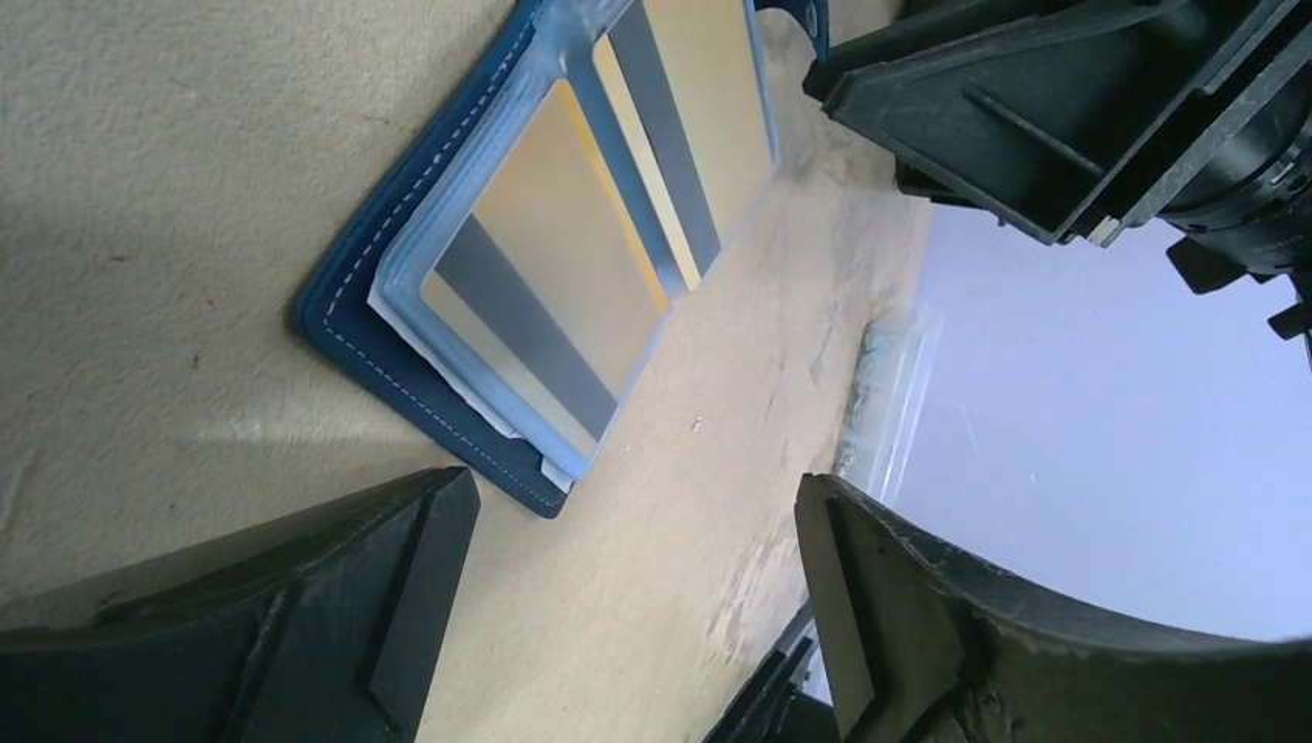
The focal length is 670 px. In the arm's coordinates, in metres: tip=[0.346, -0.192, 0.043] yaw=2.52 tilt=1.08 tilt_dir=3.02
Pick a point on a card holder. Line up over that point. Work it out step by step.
Card holder: at (364, 318)
Spot straight below the gripper: (527, 450)
Gap right in the picture ≈ -0.038 m
Gap up in the picture ≈ 0.045 m
Picture right, in the arm's axes = (cos(yaw), sin(yaw)) = (cos(2.52), sin(2.52)) = (-0.813, 0.582)
Picture up, in the arm's axes = (-sin(yaw), cos(yaw)) = (-0.582, -0.813)
Move = gap right × picture right + gap up × picture up = -0.038 × (-0.813, 0.582) + 0.045 × (-0.582, -0.813) = (0.005, -0.059) m
New position = tip + move = (0.346, -0.192) + (0.005, -0.059) = (0.351, -0.251) m
Distance to move = √(0.005² + (-0.059)²) = 0.059 m
Lined up to begin with (within 0.02 m)? 0.059 ≥ 0.02, so no
